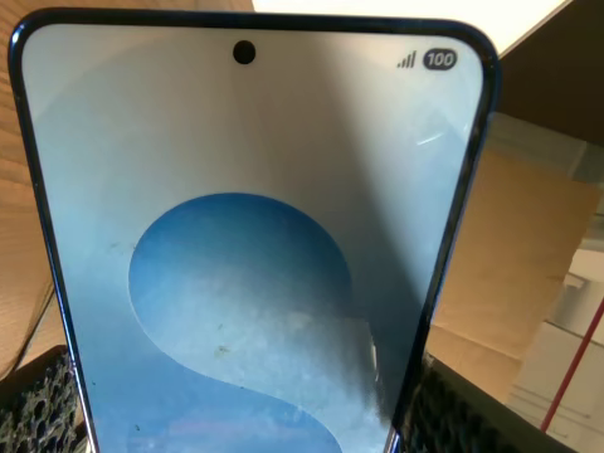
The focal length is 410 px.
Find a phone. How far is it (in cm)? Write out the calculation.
Location: (253, 142)
Opposite edges: (43, 228), (453, 240)
Size in pixels = √((453 - 43)² + (240 - 228)²) = 410 px
True size ≈ 7.8 cm
Depth = focal length · true size / size in pixels = 410 · 7.8 / 410 = 7.8 cm
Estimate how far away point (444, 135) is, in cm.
6.9
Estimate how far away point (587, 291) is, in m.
2.711
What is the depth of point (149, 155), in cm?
7.2
